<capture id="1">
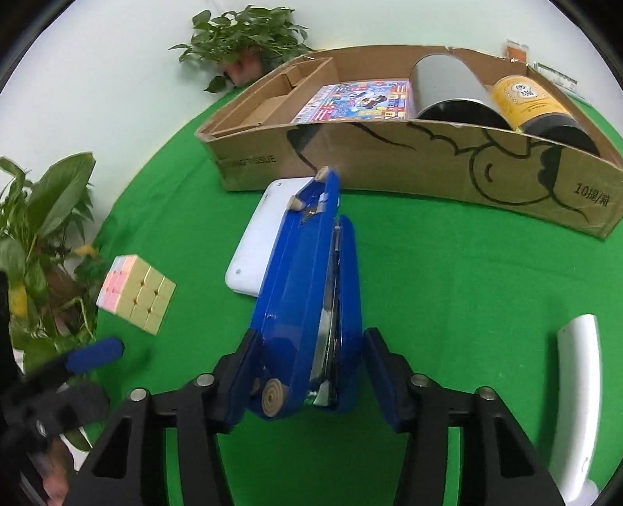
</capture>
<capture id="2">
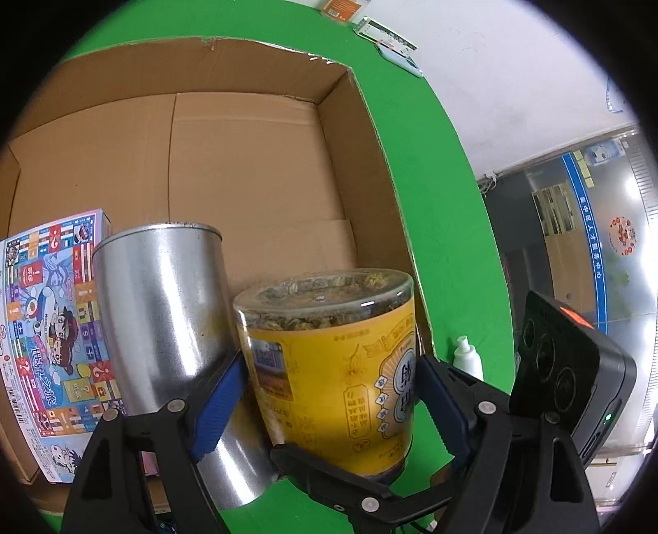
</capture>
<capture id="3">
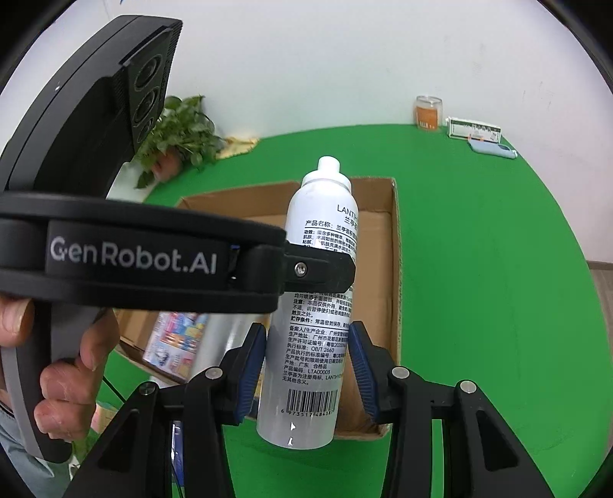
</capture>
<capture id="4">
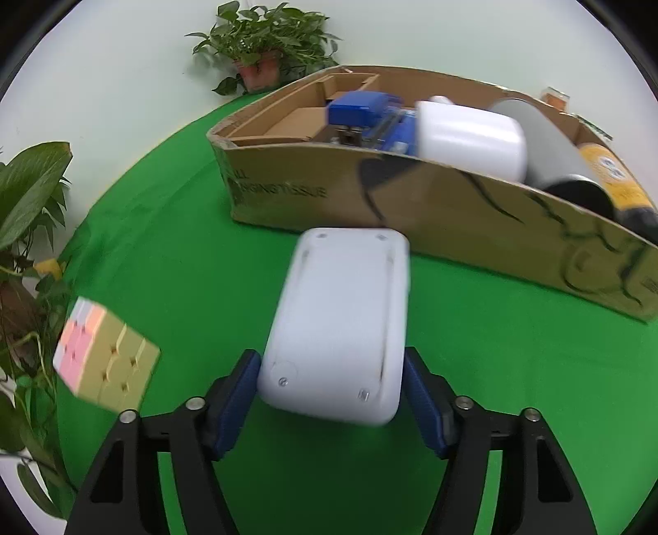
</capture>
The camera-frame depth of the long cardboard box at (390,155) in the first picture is 16 centimetres.
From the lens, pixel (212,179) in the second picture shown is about 18 centimetres away.
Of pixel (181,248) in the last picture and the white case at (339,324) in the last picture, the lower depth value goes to the white case at (339,324) in the last picture.
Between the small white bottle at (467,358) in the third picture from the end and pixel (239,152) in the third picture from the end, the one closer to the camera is pixel (239,152) in the third picture from the end.
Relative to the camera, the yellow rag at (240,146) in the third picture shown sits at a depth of 70 centimetres.
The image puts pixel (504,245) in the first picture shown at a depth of 13 centimetres.
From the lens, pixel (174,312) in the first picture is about 19 centimetres away.
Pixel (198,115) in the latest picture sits 58 centimetres from the camera.
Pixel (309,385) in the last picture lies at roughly 9 centimetres from the camera.
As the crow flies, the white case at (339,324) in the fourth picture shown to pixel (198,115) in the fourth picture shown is 83 centimetres.
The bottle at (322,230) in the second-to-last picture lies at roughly 11 centimetres from the camera.
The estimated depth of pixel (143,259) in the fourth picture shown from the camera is 20 centimetres.
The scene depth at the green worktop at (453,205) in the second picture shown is 41 centimetres.
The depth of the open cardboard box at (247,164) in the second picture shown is 20 centimetres.
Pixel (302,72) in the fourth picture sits 60 centimetres from the camera.
